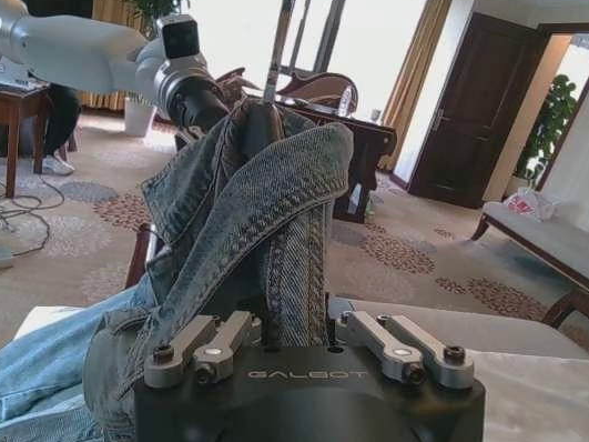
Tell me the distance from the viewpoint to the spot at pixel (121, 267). 6.8 ft
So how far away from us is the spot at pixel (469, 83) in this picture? 15.3 ft
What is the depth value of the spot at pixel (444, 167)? 16.4 ft
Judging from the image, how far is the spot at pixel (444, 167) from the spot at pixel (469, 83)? 3.1 ft
